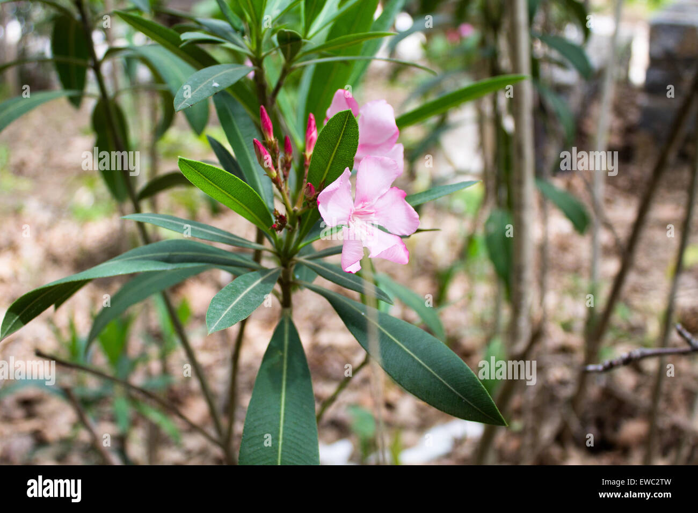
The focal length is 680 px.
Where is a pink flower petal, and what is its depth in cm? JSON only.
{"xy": [336, 201], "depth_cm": 31.8}
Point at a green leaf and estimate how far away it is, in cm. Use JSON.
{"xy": [416, 361], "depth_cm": 33.8}
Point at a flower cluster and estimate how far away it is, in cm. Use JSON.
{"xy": [370, 188], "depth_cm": 32.9}
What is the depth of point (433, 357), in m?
0.337
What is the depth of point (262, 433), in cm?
32.9
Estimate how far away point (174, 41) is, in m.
0.379
